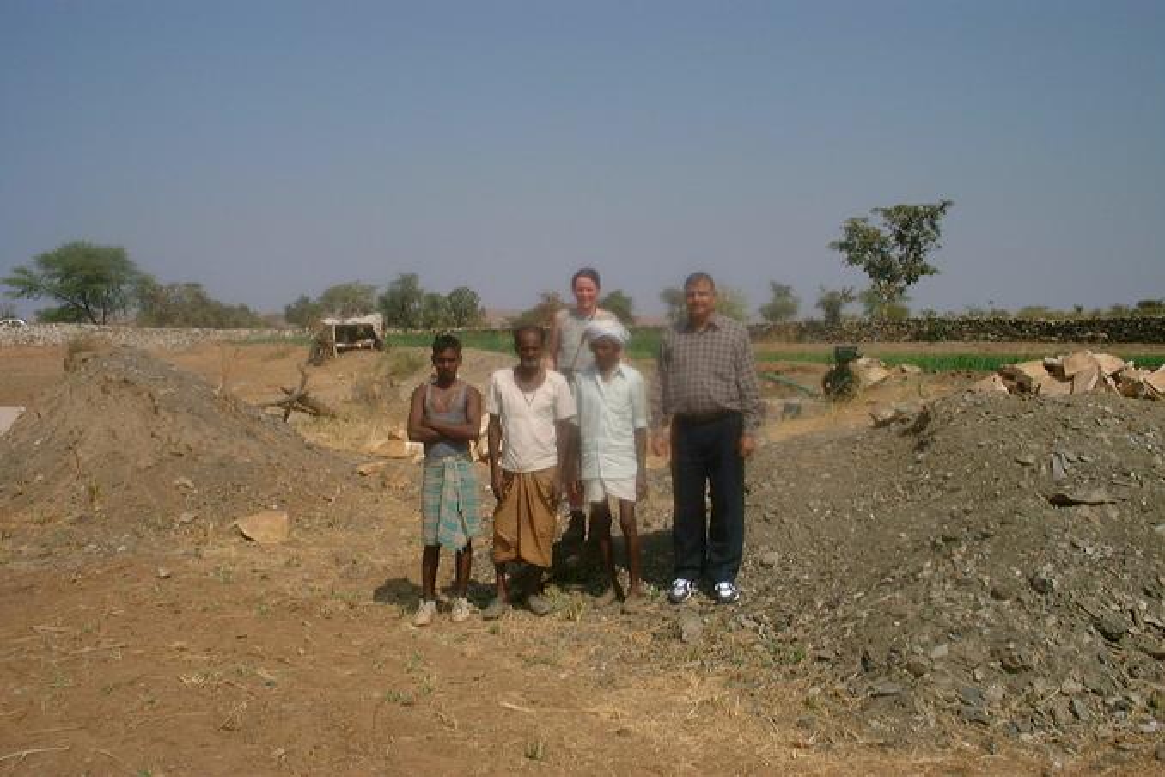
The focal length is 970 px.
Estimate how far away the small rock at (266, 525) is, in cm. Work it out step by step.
Endpoints: (236, 528), (290, 526)
True span: about 37.8 cm
Apparent span = sqrt((290 - 236)^2 + (528 - 526)^2) = 54 px
Depth = focal length * true span / apparent span = 970 * 37.8 / 54 = 679.0 cm
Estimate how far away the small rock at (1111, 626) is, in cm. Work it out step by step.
Endpoints: (1094, 627), (1129, 627)
True span: about 13.7 cm
Apparent span = 1129 - 1094 = 35 px
Depth = focal length * true span / apparent span = 970 * 13.7 / 35 = 379.7 cm
